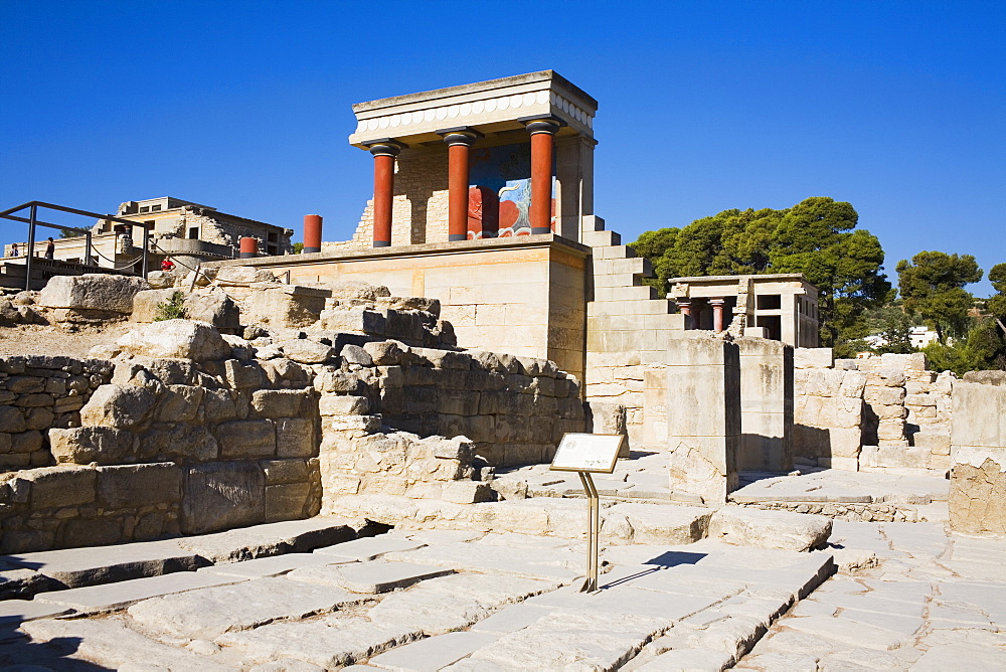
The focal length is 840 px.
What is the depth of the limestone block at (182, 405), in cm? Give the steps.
Opposite edges: (155, 417), (204, 389)
Actual size ≈ 43.3 cm
Apparent size = √((204 - 155)² + (417 - 389)²) = 56 px
Distance from the camera = focal length · actual size / apparent size = 840 · 43.3 / 56 = 649.5 cm
